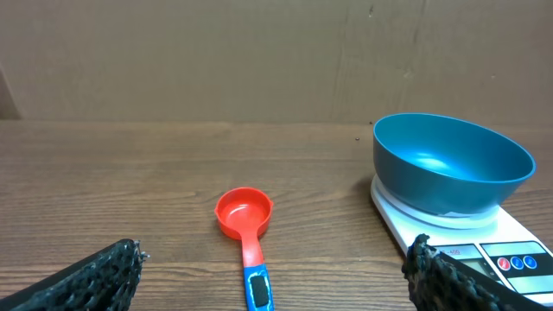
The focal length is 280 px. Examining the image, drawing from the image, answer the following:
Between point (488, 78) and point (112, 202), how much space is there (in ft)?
2.470

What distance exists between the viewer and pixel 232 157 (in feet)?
1.570

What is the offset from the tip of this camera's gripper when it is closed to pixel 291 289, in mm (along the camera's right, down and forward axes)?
(14, 94, 172)

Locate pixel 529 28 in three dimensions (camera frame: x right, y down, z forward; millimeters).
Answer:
(506, -257, 559)

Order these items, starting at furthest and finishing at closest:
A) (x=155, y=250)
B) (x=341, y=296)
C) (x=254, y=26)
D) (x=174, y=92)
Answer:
(x=174, y=92) > (x=254, y=26) > (x=155, y=250) > (x=341, y=296)

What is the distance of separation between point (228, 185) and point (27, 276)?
0.765 feet

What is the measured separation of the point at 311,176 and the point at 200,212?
17.5 cm

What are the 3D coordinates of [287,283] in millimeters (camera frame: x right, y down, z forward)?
(10, 125, 274)

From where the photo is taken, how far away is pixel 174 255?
11.73 inches

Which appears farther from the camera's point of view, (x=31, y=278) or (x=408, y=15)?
(x=408, y=15)

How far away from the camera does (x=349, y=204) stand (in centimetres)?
38.1

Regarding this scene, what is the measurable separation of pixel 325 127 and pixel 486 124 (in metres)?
0.395

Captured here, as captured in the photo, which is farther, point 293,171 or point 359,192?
point 293,171

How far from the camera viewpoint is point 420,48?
1.850 feet

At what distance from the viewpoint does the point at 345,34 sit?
54.0 centimetres

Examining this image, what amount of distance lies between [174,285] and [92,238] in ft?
0.408

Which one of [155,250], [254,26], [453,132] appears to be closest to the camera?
[155,250]

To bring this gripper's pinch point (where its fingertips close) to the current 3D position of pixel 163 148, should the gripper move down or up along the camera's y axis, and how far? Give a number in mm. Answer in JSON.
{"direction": "up", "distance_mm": 48}

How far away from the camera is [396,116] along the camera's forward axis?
38.0 cm

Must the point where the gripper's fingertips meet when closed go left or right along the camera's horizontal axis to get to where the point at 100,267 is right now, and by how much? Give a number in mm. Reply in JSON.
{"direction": "left", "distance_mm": 47}

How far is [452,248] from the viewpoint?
290mm

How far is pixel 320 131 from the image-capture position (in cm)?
58.2

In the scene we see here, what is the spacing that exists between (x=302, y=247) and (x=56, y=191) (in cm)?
34.5

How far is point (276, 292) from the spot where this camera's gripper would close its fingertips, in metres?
0.195

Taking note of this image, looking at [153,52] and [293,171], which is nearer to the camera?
[293,171]

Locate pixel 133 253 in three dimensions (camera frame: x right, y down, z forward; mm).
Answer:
(-48, 33, 93)

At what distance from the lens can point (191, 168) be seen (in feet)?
1.459
